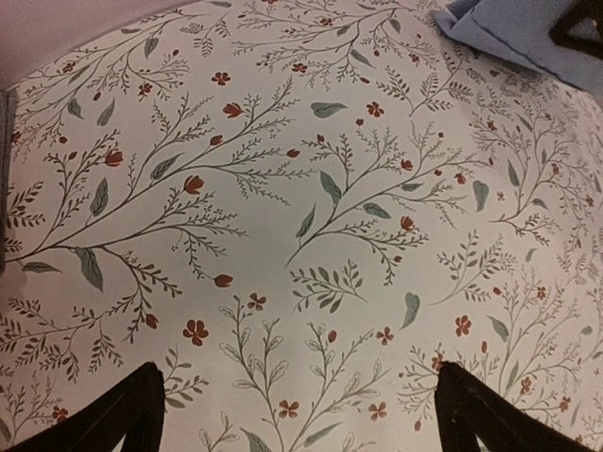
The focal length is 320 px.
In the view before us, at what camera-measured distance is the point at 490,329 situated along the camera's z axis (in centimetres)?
22.2

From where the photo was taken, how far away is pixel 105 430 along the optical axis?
57mm

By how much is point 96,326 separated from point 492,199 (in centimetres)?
34.3

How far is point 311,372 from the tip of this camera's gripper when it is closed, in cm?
11.4

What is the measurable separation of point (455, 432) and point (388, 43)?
14.16 inches

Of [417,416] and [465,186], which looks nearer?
[417,416]

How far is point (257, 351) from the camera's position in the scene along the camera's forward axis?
19.6cm

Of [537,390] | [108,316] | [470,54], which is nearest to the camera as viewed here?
[108,316]

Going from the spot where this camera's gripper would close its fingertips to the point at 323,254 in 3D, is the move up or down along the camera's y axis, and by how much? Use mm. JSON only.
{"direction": "up", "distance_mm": 29}

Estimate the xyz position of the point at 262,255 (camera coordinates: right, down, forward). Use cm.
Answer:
(-2.5, 2.3, 21.8)

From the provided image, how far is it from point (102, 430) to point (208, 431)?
0.479 feet

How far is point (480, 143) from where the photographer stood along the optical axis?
285 millimetres

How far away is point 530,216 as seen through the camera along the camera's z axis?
0.875ft

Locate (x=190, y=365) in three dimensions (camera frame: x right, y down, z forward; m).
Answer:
(-0.070, 0.094, 0.187)

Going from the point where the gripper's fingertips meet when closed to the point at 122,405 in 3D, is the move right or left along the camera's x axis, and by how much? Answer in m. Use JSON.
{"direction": "left", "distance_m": 0.047}

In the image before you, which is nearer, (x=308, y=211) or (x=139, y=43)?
(x=308, y=211)

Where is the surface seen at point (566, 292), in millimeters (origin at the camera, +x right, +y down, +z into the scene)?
(275, 72, 245)

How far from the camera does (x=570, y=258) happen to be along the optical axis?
26.0 centimetres

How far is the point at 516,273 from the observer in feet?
0.796

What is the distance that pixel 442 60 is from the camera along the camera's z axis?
32.1 centimetres

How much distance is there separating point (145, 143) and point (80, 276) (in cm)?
11.5

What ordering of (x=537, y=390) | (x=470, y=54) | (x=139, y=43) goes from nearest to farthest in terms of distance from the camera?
1. (x=537, y=390)
2. (x=139, y=43)
3. (x=470, y=54)

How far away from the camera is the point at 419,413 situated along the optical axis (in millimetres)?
194

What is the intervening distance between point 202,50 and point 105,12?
14.3cm

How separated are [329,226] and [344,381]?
0.362 ft

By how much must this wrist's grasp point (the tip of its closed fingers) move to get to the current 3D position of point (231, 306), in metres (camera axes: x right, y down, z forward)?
(-0.045, 0.004, 0.110)

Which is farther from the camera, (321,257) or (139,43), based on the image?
(139,43)
